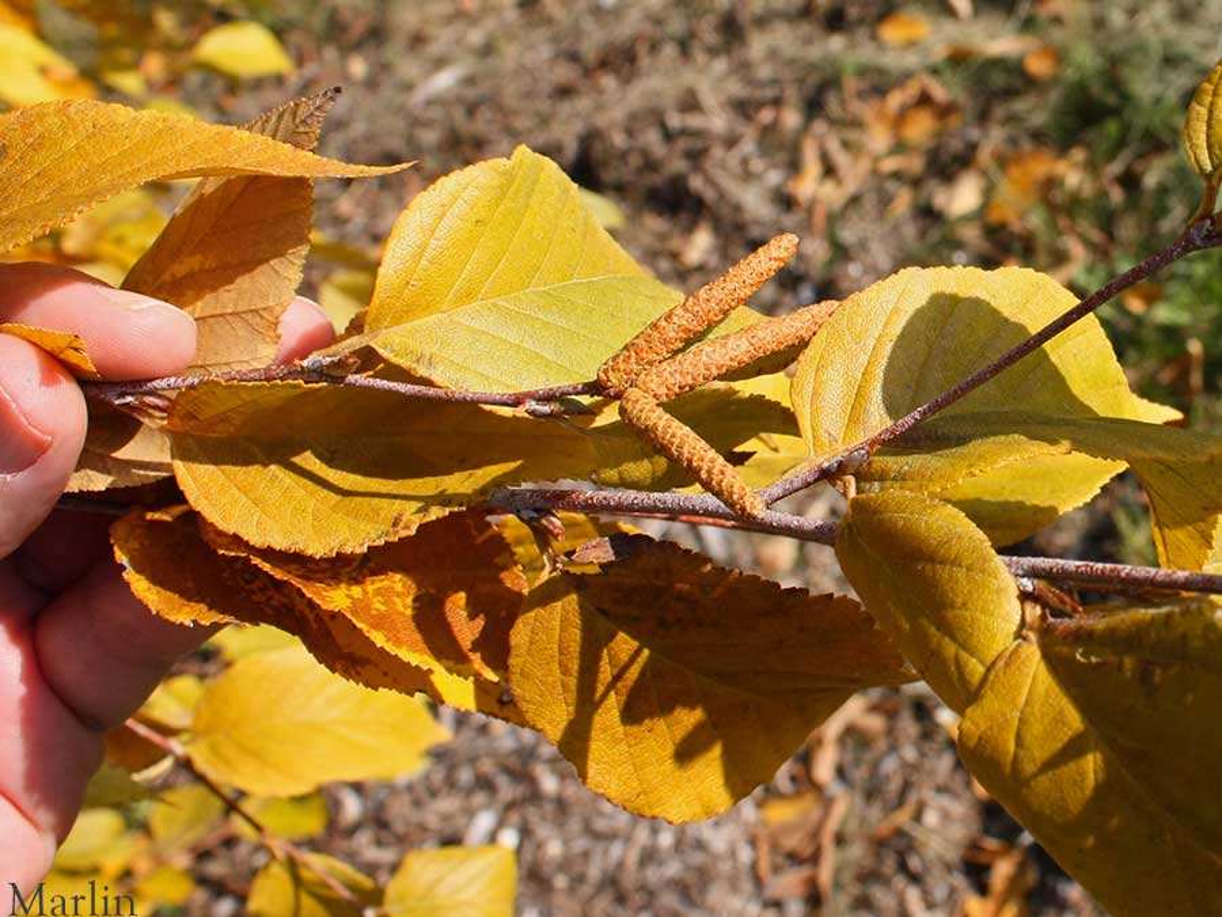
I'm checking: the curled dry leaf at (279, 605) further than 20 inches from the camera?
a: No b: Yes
a
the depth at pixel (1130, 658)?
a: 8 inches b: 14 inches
a
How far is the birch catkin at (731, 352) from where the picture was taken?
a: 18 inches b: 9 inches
b
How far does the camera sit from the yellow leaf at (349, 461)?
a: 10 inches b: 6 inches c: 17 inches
a
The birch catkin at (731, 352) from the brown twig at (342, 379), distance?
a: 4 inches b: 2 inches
b
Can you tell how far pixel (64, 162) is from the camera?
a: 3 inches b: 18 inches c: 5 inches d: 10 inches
d
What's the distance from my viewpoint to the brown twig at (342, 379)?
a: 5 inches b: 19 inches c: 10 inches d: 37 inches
c
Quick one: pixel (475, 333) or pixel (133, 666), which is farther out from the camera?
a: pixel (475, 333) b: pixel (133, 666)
b
